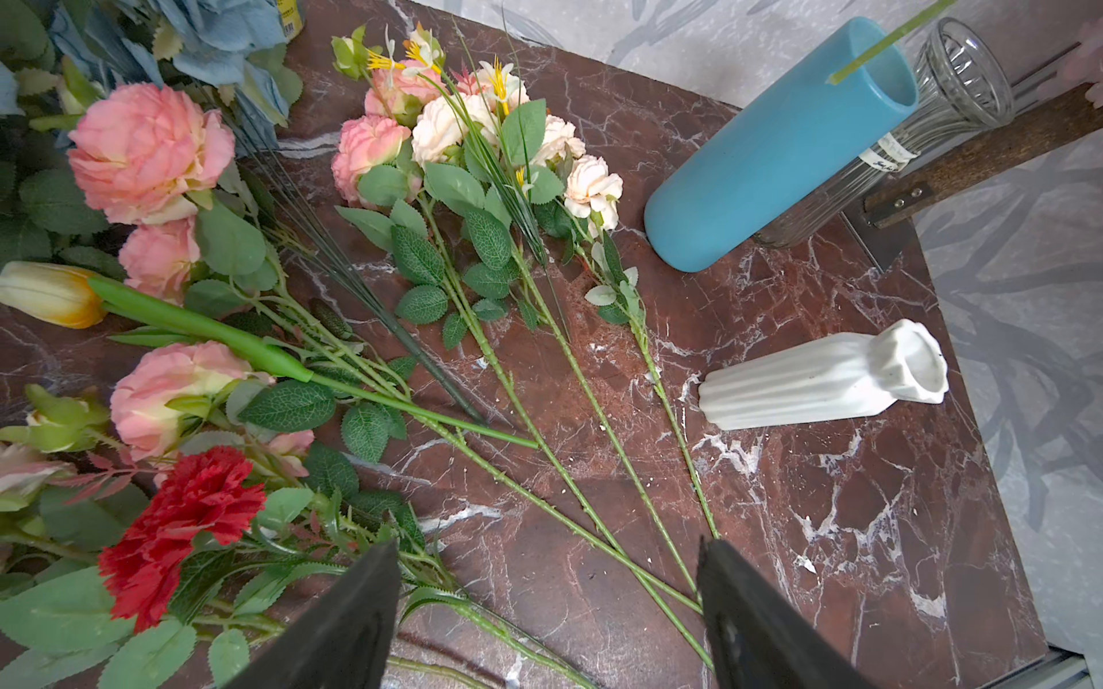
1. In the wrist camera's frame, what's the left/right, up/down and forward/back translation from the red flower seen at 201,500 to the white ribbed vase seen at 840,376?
36.4 centimetres to the right, 4.4 centimetres up, 10.1 centimetres forward
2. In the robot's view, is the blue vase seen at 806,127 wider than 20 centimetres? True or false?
False
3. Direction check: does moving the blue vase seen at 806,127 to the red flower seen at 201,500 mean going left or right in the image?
Left
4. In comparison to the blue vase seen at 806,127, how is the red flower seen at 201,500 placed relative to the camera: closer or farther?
Closer
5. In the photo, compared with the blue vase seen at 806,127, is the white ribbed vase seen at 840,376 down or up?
Down
